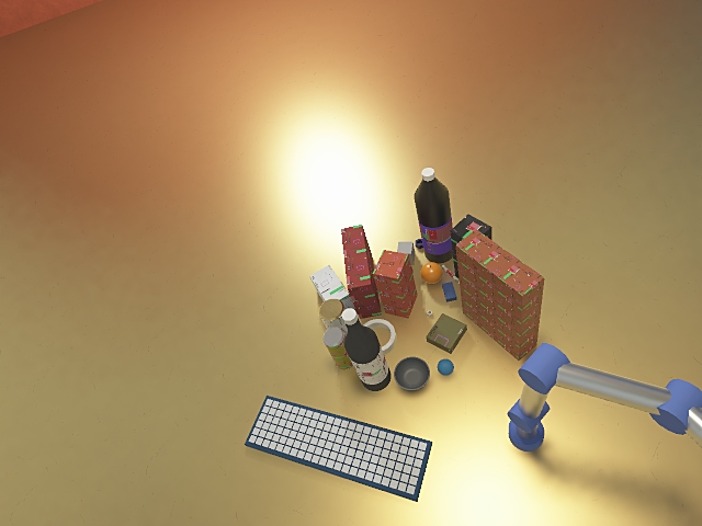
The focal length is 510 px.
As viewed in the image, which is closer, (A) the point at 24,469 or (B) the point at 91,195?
(A) the point at 24,469

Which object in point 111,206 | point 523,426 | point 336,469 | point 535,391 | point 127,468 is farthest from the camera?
point 111,206

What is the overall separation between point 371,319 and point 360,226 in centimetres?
25.6

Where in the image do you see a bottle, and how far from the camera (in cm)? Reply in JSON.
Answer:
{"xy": [434, 217], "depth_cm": 130.0}

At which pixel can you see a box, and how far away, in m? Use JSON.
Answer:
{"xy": [499, 293], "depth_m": 1.084}

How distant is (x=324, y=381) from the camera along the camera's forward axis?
1309mm

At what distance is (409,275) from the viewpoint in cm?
130.4

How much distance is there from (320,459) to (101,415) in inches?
25.71

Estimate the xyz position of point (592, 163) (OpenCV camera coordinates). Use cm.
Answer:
(72.9, -29.9, 154.5)

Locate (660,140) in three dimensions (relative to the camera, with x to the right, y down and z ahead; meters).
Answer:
(0.931, -0.367, 1.540)

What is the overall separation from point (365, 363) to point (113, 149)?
1.653m

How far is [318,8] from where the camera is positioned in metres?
2.563

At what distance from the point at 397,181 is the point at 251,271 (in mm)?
557

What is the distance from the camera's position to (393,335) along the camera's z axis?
131.7 cm

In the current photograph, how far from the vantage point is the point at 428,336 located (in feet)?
4.230

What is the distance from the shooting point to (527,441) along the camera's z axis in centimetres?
108.0

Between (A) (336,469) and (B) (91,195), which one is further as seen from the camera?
(B) (91,195)

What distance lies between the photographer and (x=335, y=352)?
1238 millimetres

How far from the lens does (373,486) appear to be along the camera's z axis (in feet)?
3.661
